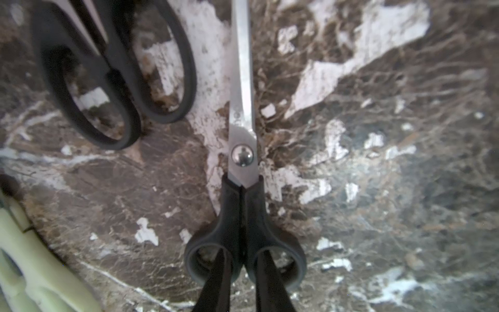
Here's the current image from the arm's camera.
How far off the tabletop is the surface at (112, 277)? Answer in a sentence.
It's 0.000 metres up.

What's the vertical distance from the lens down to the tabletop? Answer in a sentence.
It's 0.070 metres up.

